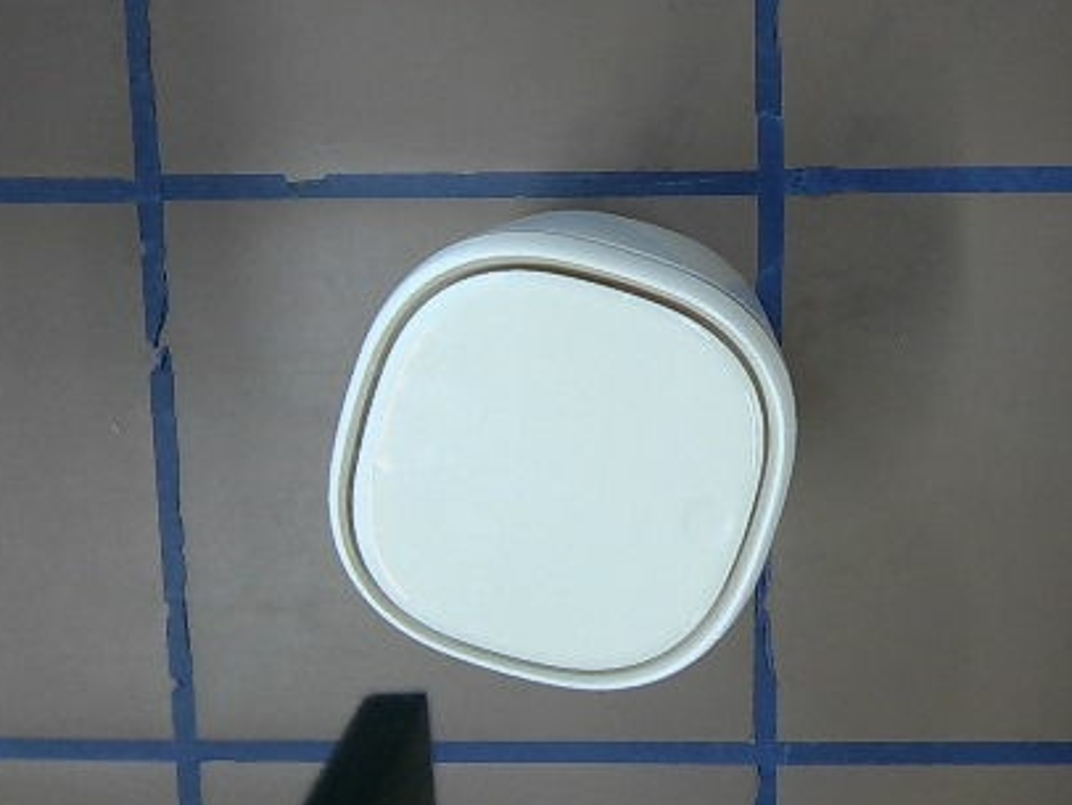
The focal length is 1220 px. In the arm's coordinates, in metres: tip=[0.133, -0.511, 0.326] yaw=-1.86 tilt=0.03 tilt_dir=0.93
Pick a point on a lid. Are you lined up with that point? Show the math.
Lid: pixel (550, 468)
Spot straight below the gripper: (767, 417)
Gap right in the image ≈ -0.063 m
Gap up in the image ≈ -0.013 m
Image right, in the arm's axes = (cos(yaw), sin(yaw)) = (cos(-1.86), sin(-1.86)) = (-0.285, -0.958)
Image up, in the arm's axes = (-sin(yaw), cos(yaw)) = (0.958, -0.285)
Move = gap right × image right + gap up × image up = -0.063 × (-0.285, -0.958) + (-0.013) × (0.958, -0.285) = (0.006, 0.064) m
Goal = tip + move = (0.133, -0.511) + (0.006, 0.064) = (0.139, -0.447) m
Distance to move = √(0.006² + 0.064²) = 0.064 m
Lined up (within 0.02 m)? 0.064 ≥ 0.02, so no
